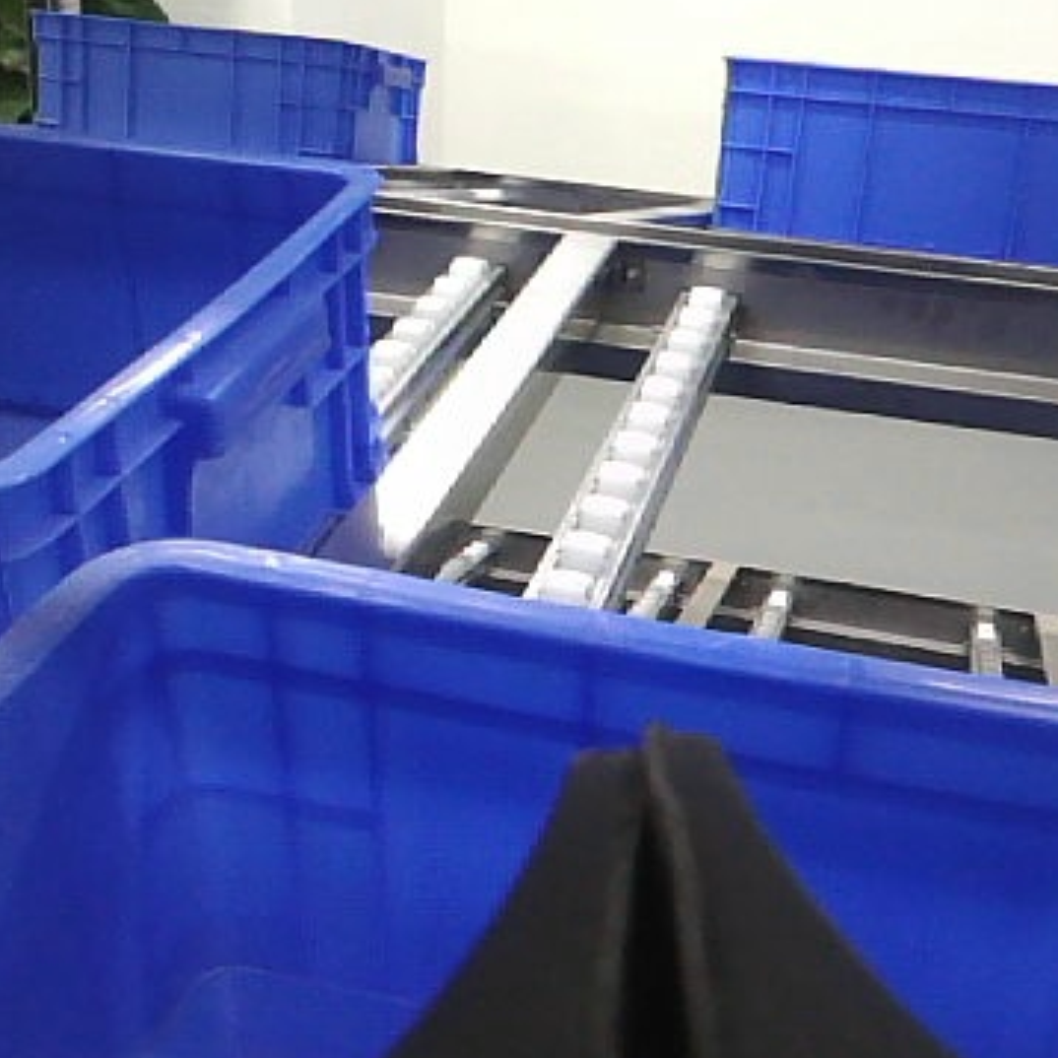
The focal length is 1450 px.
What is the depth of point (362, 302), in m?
0.70
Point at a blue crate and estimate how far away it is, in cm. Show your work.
Pixel: (116, 78)
Endpoints: (40, 73), (419, 111)
Size in the image = √((419 − 40)² + (111 − 73)²) = 381 px
Actual size ≈ 48.4 cm
Depth = focal length × actual size / size in the image = 1450 × 48.4 / 381 = 184.2 cm
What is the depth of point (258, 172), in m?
0.73
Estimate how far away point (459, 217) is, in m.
1.10
